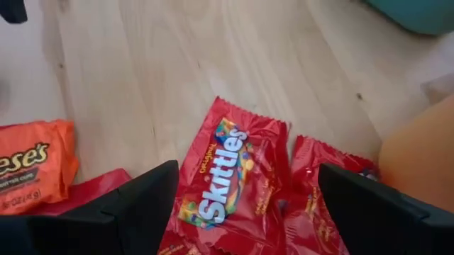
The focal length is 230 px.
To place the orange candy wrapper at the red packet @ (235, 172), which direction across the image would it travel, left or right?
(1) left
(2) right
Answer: 2
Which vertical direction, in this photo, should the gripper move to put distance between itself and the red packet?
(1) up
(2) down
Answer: 1
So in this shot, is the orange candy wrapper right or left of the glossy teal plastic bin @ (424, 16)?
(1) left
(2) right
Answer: 1
